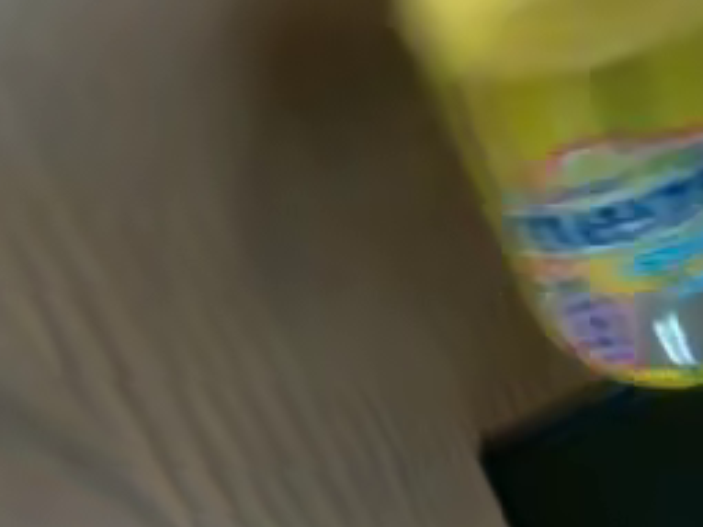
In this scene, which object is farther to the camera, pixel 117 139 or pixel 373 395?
pixel 373 395

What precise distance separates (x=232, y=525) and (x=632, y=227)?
0.467 feet

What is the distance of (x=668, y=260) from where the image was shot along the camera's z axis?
0.143 m

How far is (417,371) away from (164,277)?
0.220 ft

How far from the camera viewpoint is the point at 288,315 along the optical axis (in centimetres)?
20.3

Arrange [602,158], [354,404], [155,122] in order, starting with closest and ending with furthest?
[602,158]
[155,122]
[354,404]

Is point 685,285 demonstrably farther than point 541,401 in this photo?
No

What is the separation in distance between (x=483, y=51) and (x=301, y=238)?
7.5 cm

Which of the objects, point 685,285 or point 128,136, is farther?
point 128,136

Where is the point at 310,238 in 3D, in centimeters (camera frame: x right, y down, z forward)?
(-0.9, -0.5, 19.3)

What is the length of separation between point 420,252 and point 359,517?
8.4cm

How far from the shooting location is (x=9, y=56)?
0.160m

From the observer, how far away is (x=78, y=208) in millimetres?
178

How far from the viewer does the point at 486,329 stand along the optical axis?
0.711 ft

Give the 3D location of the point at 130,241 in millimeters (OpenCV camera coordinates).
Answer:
(-46, -5, 185)

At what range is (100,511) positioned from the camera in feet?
0.733

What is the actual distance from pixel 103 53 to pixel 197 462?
0.344 feet

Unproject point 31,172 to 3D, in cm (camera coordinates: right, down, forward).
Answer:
(-6.2, -1.8, 17.2)

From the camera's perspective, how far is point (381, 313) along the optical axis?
20.8 cm

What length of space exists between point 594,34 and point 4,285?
0.419 ft

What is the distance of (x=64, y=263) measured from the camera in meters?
0.184

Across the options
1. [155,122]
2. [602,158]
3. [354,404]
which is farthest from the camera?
[354,404]

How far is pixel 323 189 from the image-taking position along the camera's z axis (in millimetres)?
187
